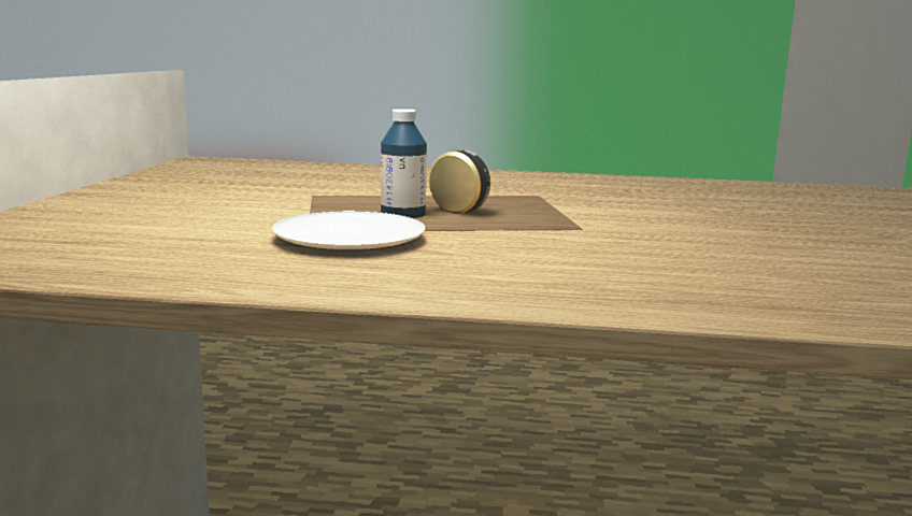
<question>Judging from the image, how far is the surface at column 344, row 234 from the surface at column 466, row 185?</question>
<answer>20.7 centimetres</answer>
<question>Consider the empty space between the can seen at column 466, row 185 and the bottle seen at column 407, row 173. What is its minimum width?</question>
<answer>1.5 centimetres</answer>
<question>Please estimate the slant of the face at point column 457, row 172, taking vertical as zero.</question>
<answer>0 deg</answer>
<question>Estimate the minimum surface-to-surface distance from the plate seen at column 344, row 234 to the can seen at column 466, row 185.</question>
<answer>10.9 centimetres</answer>
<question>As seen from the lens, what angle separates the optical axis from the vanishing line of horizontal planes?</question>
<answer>15 deg</answer>
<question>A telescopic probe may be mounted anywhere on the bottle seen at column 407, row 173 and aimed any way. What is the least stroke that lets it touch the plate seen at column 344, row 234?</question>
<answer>3.9 centimetres</answer>
